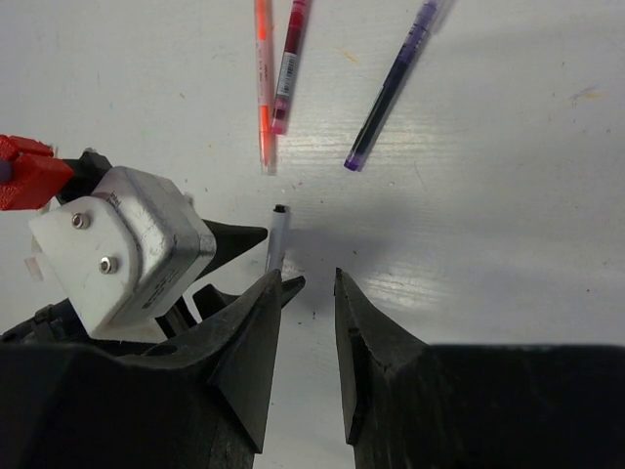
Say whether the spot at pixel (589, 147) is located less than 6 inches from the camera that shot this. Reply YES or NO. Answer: NO.
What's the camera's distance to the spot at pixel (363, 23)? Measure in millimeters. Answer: About 255 millimeters.
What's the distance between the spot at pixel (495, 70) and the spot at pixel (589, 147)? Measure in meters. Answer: Around 0.067 meters, point to point.
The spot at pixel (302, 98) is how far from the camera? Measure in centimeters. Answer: 28.5 centimeters.
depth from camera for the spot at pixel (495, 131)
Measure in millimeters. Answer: Depth: 226 millimeters.
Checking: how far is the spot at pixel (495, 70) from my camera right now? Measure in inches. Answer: About 8.7 inches.
